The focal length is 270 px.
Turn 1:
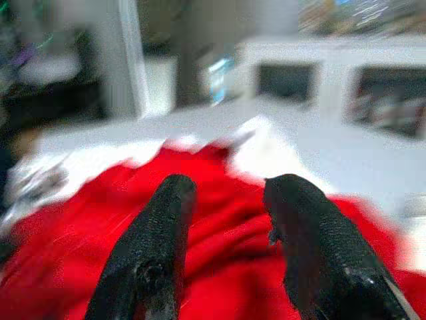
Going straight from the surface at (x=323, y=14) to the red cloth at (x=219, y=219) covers 128.8 centimeters.
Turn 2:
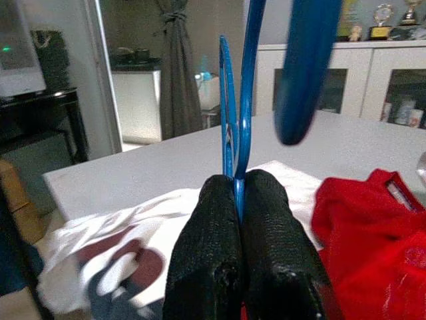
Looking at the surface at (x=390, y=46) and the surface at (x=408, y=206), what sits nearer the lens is the surface at (x=408, y=206).
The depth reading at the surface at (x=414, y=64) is 85.6 centimeters.
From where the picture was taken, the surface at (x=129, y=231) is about 27.9 centimeters away.
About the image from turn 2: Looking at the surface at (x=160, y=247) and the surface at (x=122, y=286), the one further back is the surface at (x=160, y=247).
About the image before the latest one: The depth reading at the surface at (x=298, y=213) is 7.5 centimeters.
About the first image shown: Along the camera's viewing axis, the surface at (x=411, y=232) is 27.5 centimeters out.
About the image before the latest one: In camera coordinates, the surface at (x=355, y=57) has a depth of 92.4 centimeters.
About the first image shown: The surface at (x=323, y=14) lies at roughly 116.6 centimeters from the camera.
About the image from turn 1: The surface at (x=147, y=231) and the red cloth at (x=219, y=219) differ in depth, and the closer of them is the surface at (x=147, y=231).
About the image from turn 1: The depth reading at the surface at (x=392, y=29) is 100.5 centimeters.
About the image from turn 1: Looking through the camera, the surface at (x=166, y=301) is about 6.0 centimeters away.
